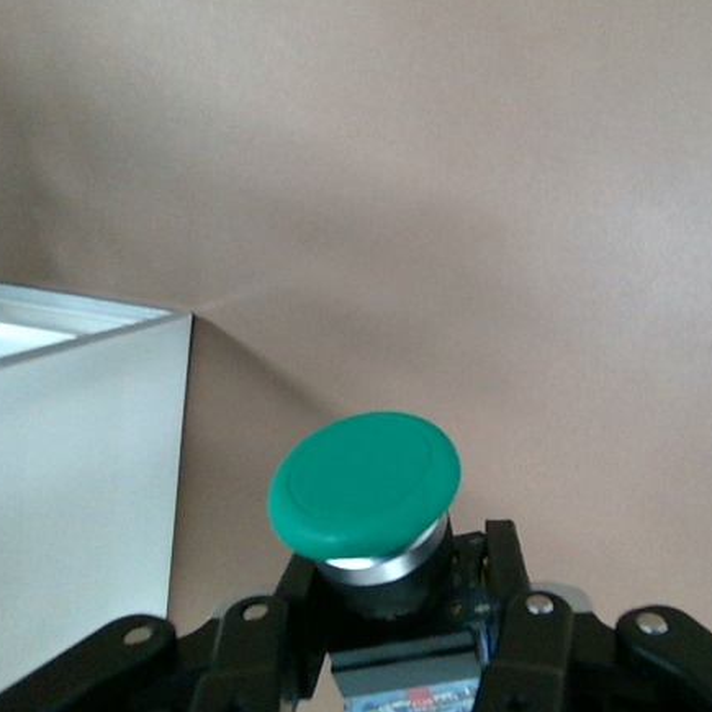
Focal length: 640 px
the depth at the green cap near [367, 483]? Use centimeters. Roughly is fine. 12 centimeters
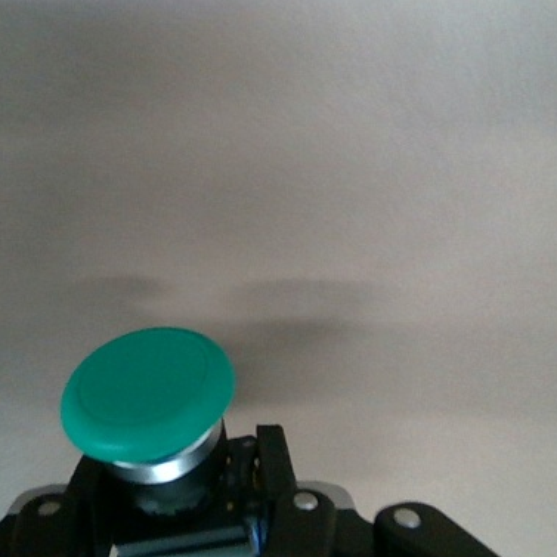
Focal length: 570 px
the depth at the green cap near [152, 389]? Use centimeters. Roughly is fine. 13 centimeters
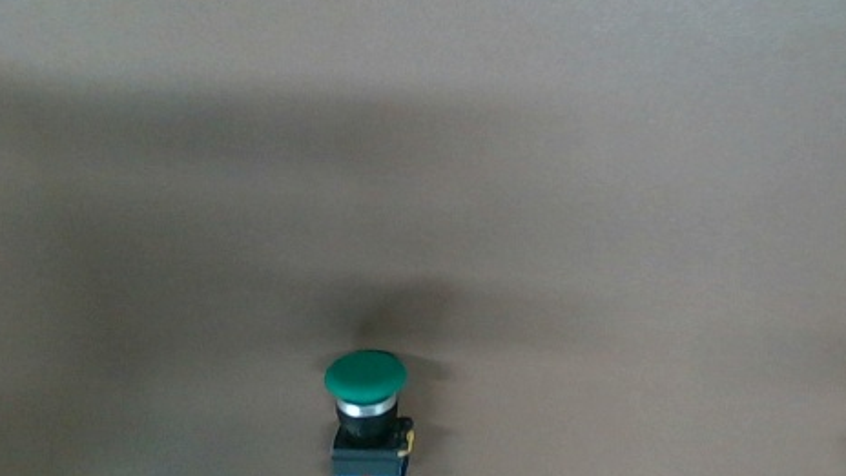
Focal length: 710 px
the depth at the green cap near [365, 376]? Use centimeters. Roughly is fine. 33 centimeters
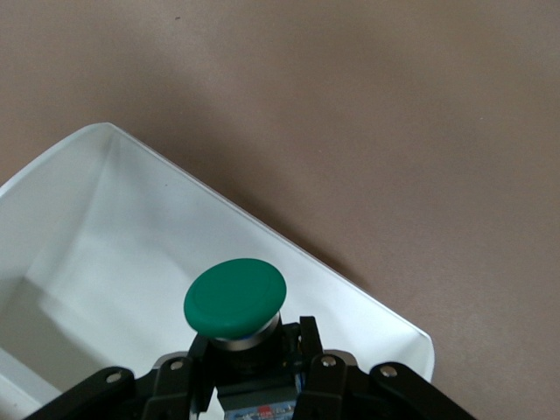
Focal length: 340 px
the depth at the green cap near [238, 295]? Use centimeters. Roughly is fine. 13 centimeters
